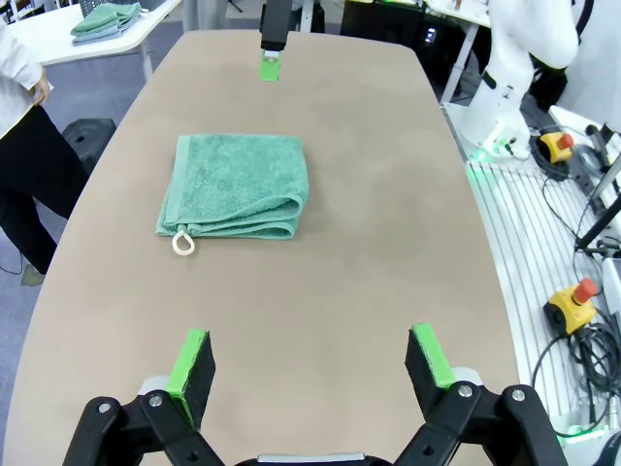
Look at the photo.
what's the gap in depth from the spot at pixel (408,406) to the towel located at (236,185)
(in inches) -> 5.7 inches
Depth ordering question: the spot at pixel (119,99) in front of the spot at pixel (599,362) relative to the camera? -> no
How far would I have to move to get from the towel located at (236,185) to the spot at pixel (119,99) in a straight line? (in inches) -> 85.1 inches
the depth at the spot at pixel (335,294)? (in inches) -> 15.6 inches
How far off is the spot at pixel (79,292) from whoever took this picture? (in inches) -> 14.2 inches
